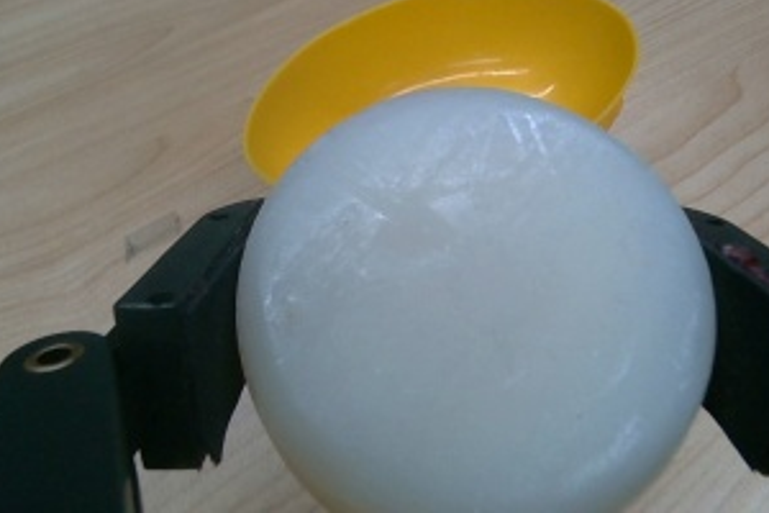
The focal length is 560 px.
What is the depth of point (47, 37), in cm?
25.3
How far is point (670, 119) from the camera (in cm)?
22.9
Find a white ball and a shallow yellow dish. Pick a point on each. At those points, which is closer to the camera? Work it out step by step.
White ball: pixel (475, 314), depth ≈ 6.8 cm
Shallow yellow dish: pixel (529, 37), depth ≈ 19.4 cm
Depths: 6.8 < 19.4
Closer: white ball
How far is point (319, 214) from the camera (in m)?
0.074
